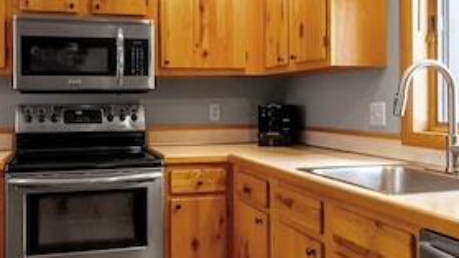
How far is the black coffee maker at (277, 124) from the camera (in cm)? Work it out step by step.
Edges: (257, 124), (302, 124)
Physical span: about 28.5 cm
Span in the image = 302 - 257 = 45 px
Focal length: about 500 px
Depth = focal length * physical span / span in the image = 500 * 28.5 / 45 = 316.7 cm
